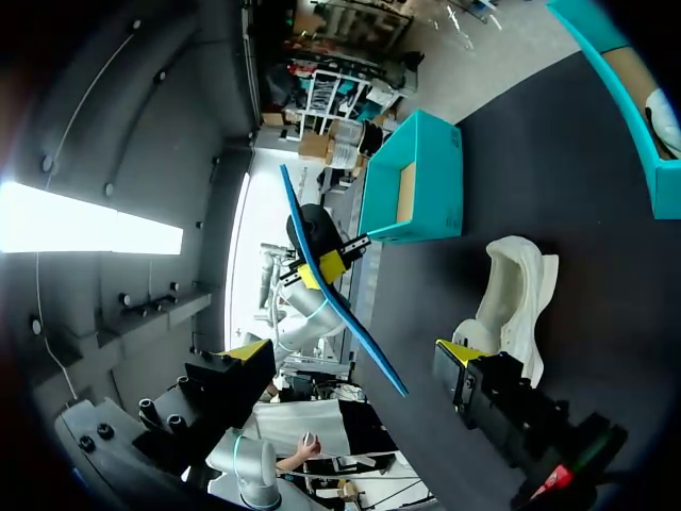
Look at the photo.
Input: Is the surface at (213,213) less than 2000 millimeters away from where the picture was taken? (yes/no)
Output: No.
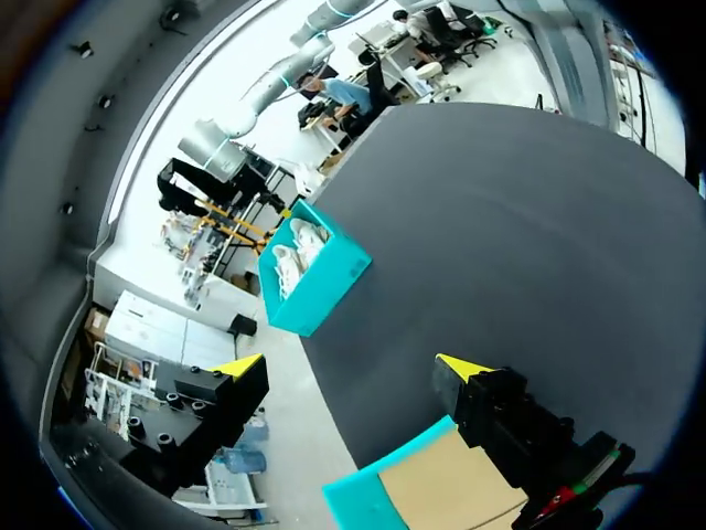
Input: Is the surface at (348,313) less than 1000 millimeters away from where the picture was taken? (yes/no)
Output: Yes.
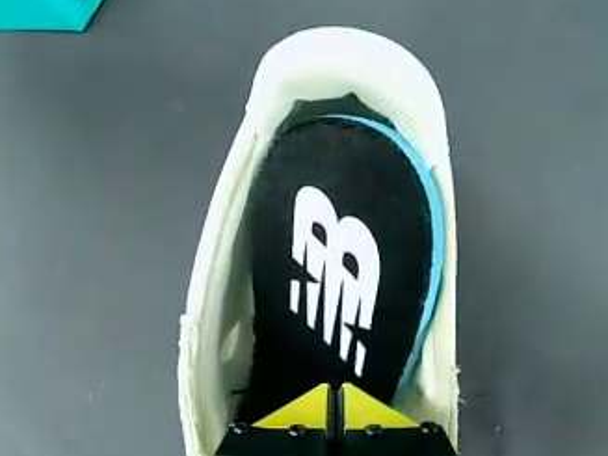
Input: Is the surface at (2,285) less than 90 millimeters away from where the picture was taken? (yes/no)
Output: No.
